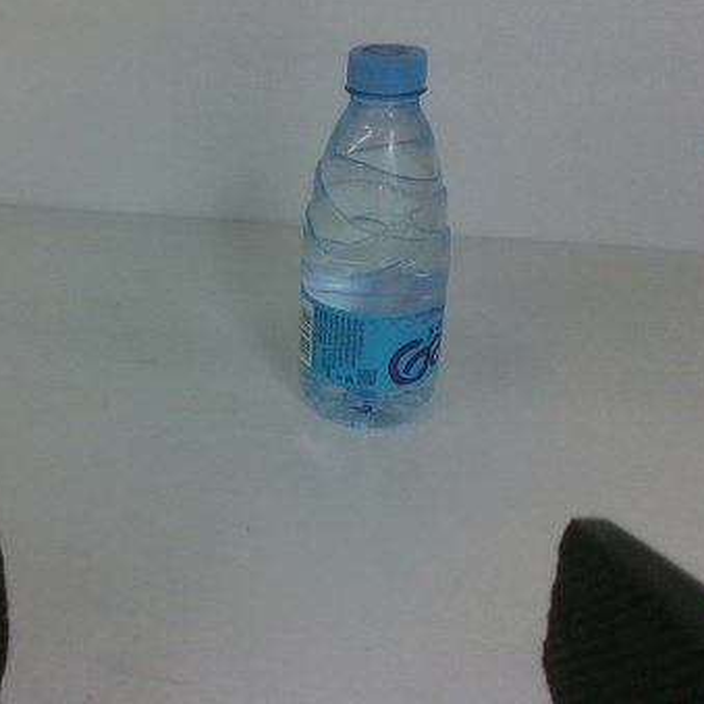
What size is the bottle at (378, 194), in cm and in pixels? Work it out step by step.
Real size: about 16.5 cm
Opposite edges: (365, 424), (387, 45)
Apparent size = sqrt((387 - 365)^2 + (424 - 45)^2) = 380 px
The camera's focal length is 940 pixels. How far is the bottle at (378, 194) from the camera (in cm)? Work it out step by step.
Depth = focal length * real size / apparent size = 940 * 16.5 / 380 = 40.8 cm
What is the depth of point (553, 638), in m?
0.12
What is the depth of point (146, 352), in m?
0.50
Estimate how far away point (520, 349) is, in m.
0.50
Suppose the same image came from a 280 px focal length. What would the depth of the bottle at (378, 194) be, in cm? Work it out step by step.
Depth = focal length * real size / apparent size = 280 * 16.5 / 380 = 12.2 cm
